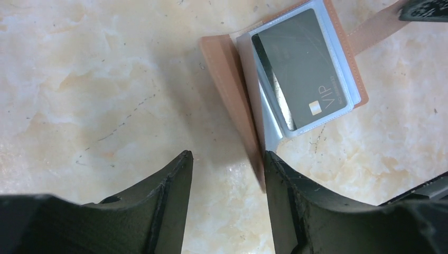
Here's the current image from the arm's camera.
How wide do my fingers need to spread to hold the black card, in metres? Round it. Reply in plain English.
It measures about 0.05 m.
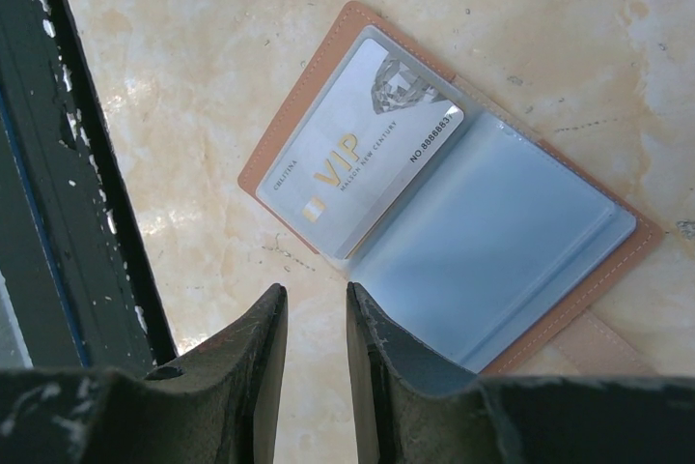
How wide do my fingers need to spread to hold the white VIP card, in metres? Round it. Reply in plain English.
It measures about 0.06 m.
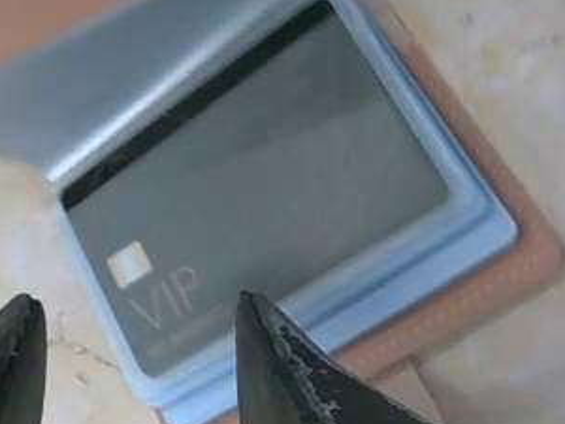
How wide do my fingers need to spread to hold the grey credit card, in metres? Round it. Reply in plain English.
It measures about 0.05 m.
